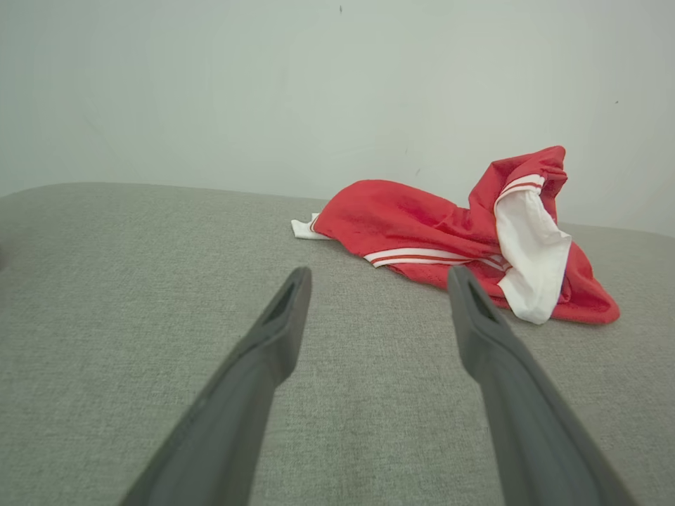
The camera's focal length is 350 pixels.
Can you estimate how far point (x=89, y=40) is from the garment at (x=417, y=225) (cm)? Digits only. -> 58.4
Is it more than 20 cm from the camera to the garment at (x=417, y=225)? -> Yes.
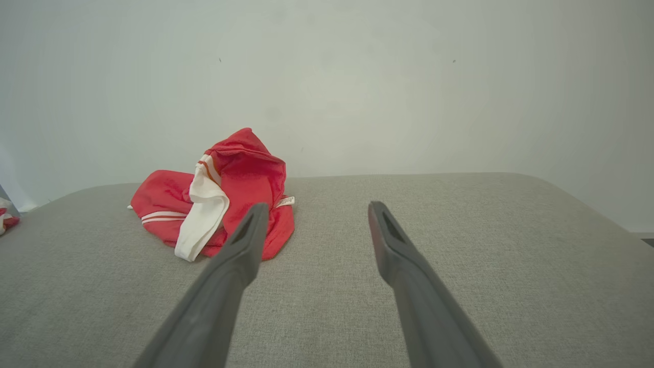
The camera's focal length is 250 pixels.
Can you estimate how far point (x=497, y=215) is from the garment at (x=240, y=179) (cm)? Digits only. -> 34.1
Is it more than 95 cm from the camera to point (x=297, y=102)? -> No.
